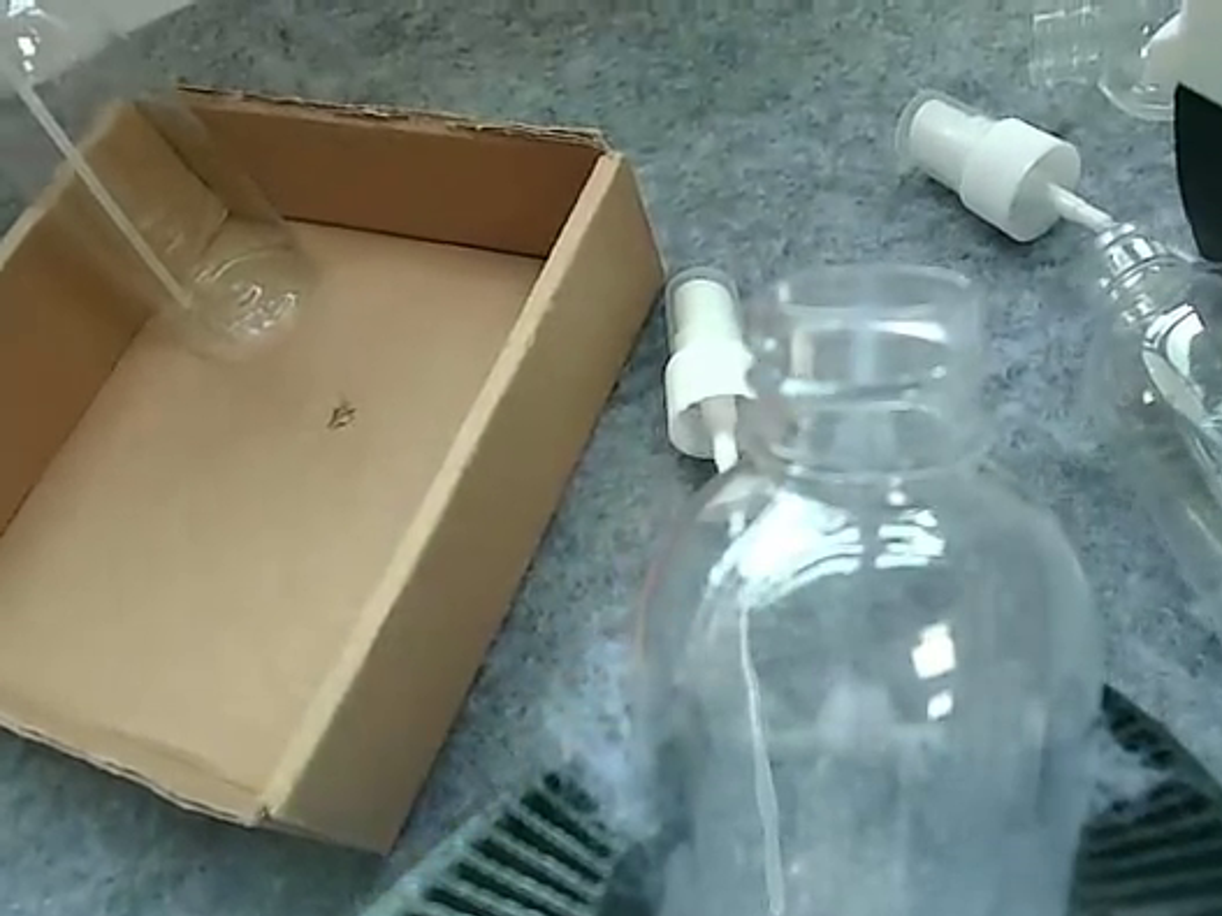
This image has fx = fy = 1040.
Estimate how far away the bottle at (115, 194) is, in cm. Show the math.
True size ~ 4.5 cm
Edge pixels: (69, 236), (198, 122)
Size in pixels = sqrt((198 - 69)**2 + (236 - 122)**2) = 172 px
Depth = focal length * true size / size in pixels = 1040 * 4.5 / 172 = 27.2 cm
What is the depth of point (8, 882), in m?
0.228
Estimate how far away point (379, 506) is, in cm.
24.9
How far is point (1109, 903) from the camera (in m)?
0.091
